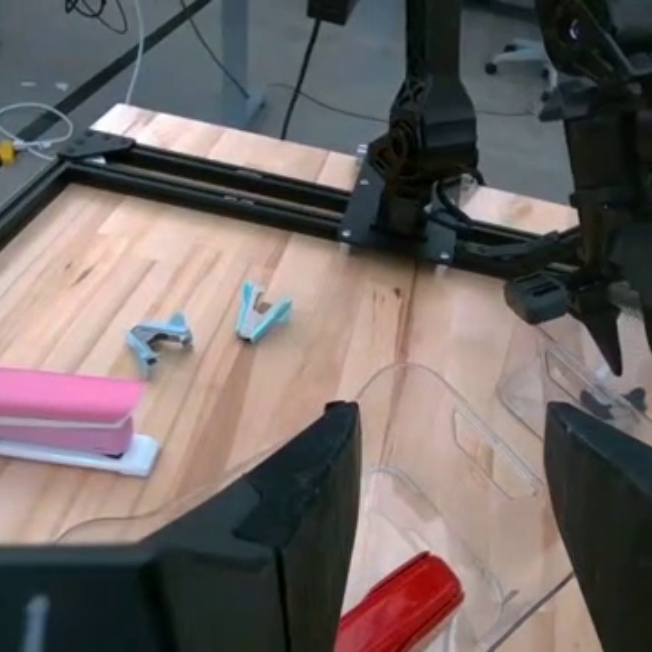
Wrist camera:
For the fingers to line up with the red stapler located at (399, 600), the hand should shift 1.3 cm left.
Laterally, the pink stapler located at (19, 415) lies away from the gripper tips by 25.7 cm left.
Aligning the fingers with the red stapler located at (399, 600), as seen in the wrist camera, takes a vertical move of 20.8 cm down.
